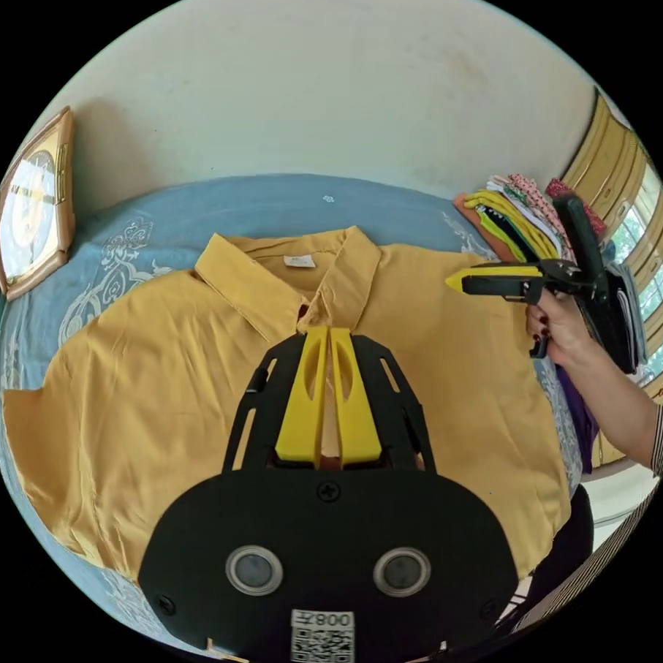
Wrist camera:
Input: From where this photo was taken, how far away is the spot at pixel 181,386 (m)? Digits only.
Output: 0.198
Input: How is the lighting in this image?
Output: The scene is evenly lit by what looks like daylight, with a window visible on the right.
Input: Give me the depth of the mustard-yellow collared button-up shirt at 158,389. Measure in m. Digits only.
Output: 0.188
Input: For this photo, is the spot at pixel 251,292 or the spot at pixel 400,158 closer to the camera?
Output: spot at pixel 251,292
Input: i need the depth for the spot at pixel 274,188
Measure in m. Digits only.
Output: 0.437
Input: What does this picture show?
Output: A yellow collared shirt is spread out on a blue patterned cover, with a black and yellow gripper in front of it and a person's hand holding a similar gripper on the right, near a pile of folded clothes.
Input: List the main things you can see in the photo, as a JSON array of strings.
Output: ["yellow collared shirt", "blue patterned bed cover", "stack of folded clothes", "black and yellow gripper in the foreground", "hand holding another black and yellow gripper", "framed object with a clock-like face", "pale wall", "window"]
